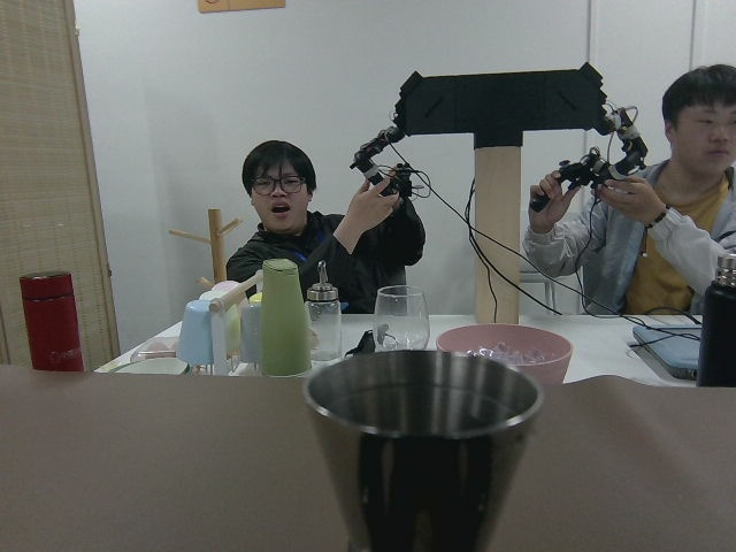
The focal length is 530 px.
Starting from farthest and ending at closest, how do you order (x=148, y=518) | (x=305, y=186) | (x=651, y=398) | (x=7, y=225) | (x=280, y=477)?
(x=7, y=225) > (x=305, y=186) > (x=651, y=398) > (x=280, y=477) > (x=148, y=518)

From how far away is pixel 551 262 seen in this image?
1.34m

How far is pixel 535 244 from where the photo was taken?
1310mm

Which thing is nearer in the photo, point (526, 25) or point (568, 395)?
point (568, 395)

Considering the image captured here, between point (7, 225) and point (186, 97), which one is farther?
point (186, 97)

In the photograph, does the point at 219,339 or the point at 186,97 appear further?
the point at 186,97

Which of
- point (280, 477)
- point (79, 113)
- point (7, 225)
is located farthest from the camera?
point (79, 113)

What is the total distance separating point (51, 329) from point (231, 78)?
2.01m

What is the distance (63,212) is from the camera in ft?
5.48

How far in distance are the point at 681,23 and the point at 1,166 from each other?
2.57 meters

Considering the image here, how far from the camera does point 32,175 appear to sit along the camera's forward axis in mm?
1563

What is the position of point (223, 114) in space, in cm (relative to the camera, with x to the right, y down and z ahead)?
(-67.7, -76.9, 249.8)

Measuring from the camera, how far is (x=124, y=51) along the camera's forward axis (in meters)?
2.46

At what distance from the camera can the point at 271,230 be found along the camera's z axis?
143.2cm

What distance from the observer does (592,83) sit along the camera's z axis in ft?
3.60

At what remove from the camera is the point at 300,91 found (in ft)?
8.03

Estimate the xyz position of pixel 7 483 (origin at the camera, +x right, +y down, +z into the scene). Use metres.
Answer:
(-0.304, 0.172, 0.447)

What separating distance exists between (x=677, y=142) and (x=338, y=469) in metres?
1.46

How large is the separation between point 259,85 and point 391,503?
2513mm

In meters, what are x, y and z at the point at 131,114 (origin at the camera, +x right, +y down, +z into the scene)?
(-1.120, -0.778, 2.525)

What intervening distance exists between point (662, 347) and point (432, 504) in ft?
3.02

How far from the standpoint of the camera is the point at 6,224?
1485 millimetres

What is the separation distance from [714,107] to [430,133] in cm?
69.9
